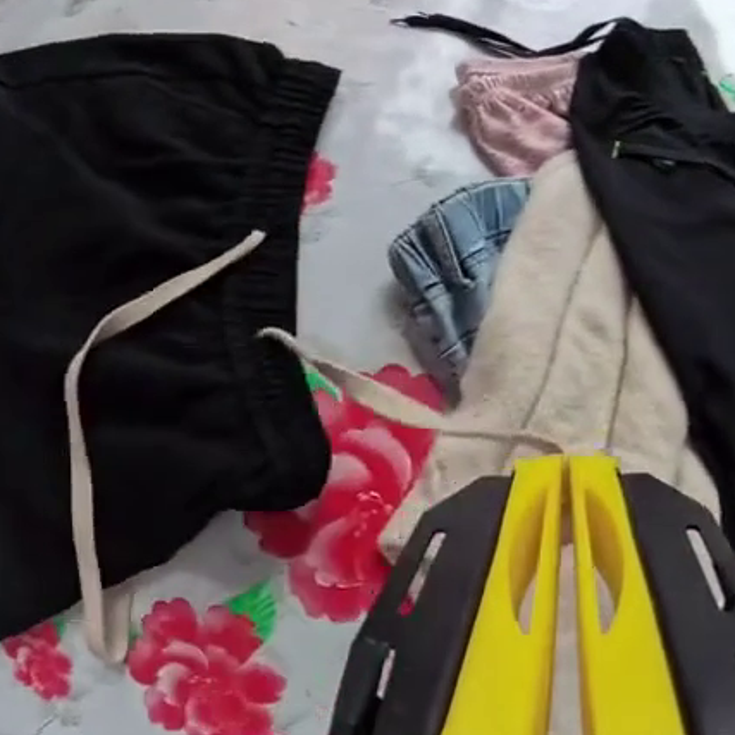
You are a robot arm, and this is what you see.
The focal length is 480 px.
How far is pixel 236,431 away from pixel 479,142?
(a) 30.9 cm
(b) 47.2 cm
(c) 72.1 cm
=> (a) 30.9 cm
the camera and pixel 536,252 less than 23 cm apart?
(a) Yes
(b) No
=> (b) No
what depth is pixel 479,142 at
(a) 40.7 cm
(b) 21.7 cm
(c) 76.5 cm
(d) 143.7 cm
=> (a) 40.7 cm
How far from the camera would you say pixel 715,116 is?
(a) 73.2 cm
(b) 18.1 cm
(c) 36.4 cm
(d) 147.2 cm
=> (c) 36.4 cm
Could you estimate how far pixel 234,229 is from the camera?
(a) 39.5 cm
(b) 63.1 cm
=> (a) 39.5 cm
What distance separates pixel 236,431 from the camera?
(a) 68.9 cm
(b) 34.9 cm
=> (b) 34.9 cm
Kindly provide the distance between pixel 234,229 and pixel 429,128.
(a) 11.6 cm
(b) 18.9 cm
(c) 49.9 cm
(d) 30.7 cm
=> (b) 18.9 cm
